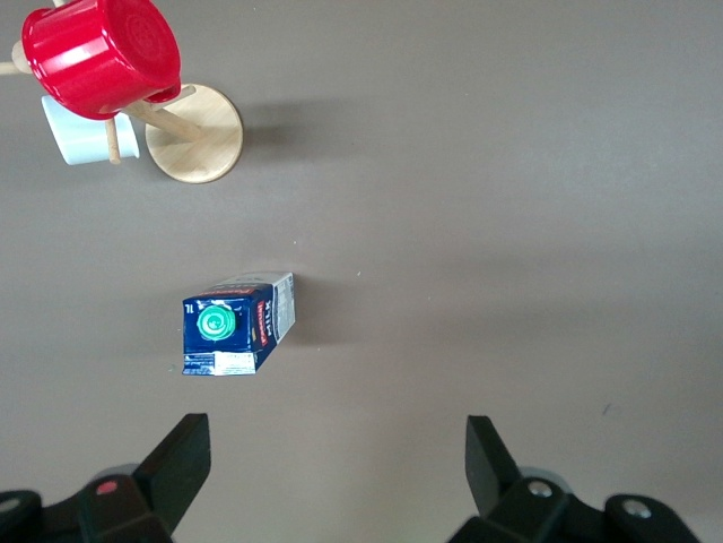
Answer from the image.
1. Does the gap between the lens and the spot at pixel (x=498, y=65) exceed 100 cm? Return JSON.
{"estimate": false}
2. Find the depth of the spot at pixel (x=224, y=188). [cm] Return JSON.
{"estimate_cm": 58.8}
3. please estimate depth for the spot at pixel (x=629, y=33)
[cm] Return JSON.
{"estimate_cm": 55.7}
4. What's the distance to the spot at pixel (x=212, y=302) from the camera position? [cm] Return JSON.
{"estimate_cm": 41.4}
